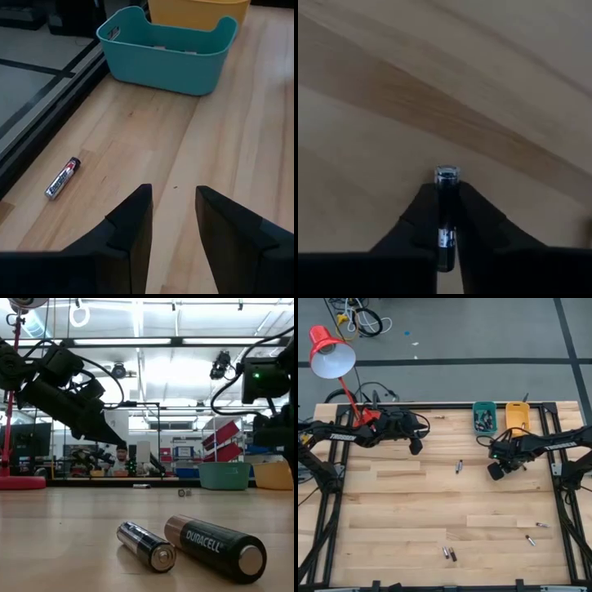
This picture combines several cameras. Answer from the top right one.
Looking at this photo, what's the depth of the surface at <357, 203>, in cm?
Relative to the camera, the surface at <357, 203> sits at a depth of 10.1 cm.
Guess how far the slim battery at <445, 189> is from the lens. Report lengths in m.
The distance between the lens and the slim battery at <445, 189> is 0.100 m.
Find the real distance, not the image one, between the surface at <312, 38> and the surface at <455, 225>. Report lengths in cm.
Straight-line distance, the surface at <312, 38> to the surface at <455, 225>: 8.2 cm.
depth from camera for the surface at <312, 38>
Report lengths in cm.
Relative to the camera, the surface at <312, 38> sits at a depth of 8.7 cm.
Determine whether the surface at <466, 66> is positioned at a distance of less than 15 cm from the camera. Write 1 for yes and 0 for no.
1
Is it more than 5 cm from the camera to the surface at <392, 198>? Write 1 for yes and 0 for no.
1
